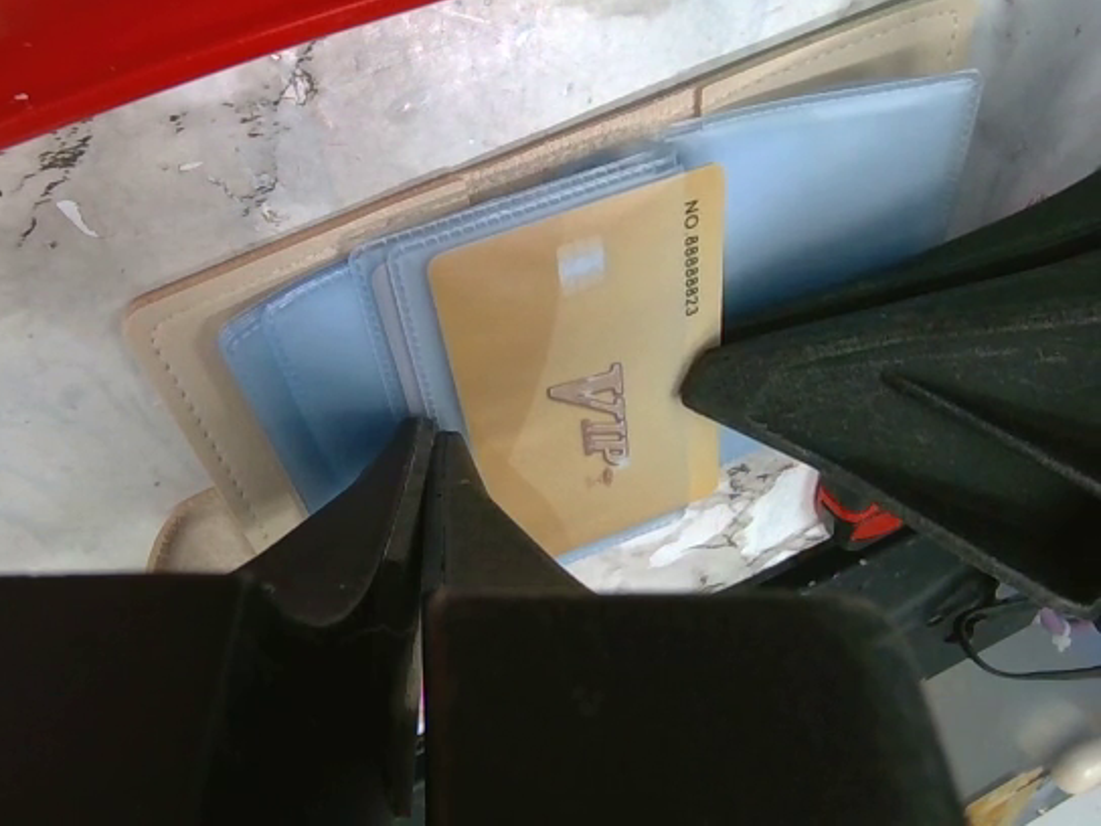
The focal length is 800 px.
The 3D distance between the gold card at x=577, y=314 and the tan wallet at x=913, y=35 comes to 8.3 cm.
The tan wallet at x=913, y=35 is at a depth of 14.7 cm.
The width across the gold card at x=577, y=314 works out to 5.3 cm.
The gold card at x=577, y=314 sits 14.3 cm from the camera.
